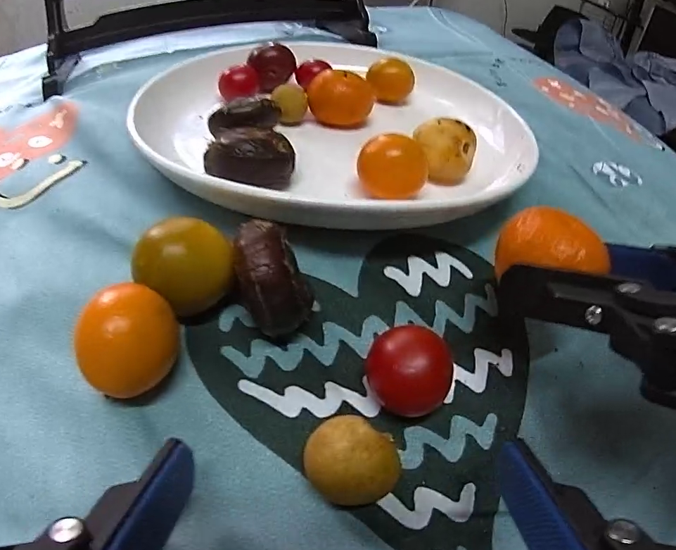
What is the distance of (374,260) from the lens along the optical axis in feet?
0.644

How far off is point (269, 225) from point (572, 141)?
0.965 ft

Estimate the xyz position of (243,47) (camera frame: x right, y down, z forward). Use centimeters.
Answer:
(-7.9, -19.2, 32.2)

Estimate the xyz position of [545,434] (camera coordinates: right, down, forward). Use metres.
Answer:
(0.080, 0.059, 0.143)

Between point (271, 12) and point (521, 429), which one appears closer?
point (521, 429)

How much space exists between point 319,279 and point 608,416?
0.452 feet

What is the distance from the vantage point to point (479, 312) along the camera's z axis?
7.28 inches

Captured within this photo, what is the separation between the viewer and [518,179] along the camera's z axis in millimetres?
202

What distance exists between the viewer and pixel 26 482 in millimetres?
107

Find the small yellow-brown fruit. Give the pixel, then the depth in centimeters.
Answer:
(352, 460), 11.1 centimeters

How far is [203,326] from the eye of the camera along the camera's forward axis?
16.5cm

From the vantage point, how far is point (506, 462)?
9.9cm

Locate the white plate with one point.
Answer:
[513, 160]

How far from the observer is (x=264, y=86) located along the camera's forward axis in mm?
306

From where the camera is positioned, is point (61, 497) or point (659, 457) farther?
point (659, 457)

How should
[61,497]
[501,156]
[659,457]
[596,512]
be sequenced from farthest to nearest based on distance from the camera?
[501,156], [659,457], [61,497], [596,512]

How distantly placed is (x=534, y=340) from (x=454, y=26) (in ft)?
1.935

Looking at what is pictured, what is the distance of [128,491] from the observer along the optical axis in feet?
0.250

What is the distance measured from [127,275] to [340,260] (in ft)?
0.314
